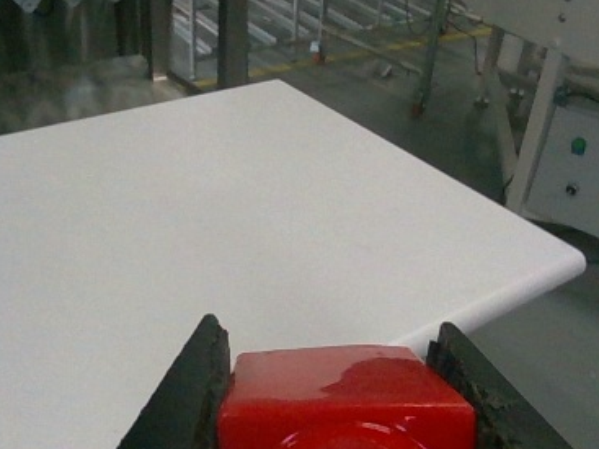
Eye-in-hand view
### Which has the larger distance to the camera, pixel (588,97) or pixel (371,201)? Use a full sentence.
As for pixel (588,97) and pixel (371,201), the farther away is pixel (588,97).

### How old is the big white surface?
The photo can't show how old the white surface is, so I can't tell.

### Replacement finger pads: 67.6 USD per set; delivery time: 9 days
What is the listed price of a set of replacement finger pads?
67.6 USD per set

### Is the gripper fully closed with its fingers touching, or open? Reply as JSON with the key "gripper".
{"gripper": "open"}

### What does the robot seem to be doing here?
It seems to be holding or gripping a shiny red object over or near a white tabletop.

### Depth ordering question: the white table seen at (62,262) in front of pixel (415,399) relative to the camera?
no

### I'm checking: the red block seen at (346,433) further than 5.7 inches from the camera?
no

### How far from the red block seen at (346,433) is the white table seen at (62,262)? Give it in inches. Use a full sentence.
From the white table seen at (62,262) to the red block seen at (346,433) it is 20.0 inches.

